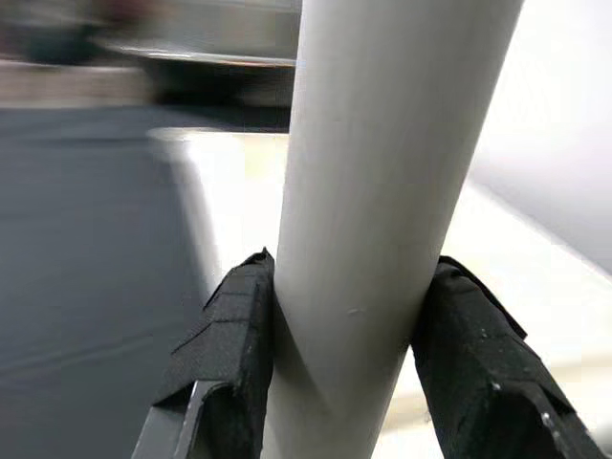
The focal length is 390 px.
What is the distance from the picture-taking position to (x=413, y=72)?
5.7 cm

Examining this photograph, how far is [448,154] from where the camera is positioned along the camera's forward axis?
64 mm

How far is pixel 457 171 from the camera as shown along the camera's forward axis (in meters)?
0.07

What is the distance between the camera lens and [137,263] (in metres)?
0.35

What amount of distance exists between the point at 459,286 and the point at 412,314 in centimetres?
1.1

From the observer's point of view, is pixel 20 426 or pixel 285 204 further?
pixel 20 426

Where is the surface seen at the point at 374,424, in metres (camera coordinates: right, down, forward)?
(0.016, 0.048, 0.094)

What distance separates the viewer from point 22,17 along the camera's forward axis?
88.5 centimetres

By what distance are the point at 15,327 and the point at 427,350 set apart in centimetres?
30.4

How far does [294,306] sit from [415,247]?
2.7 cm

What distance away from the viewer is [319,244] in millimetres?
70

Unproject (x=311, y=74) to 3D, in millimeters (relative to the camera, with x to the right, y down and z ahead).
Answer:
(1, -25, 64)

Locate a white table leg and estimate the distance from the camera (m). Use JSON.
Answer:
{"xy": [382, 172], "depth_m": 0.063}

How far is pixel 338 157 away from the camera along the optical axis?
0.06 m

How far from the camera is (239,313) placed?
0.07 m

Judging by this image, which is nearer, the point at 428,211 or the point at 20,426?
the point at 428,211

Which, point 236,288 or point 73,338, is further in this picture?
point 73,338
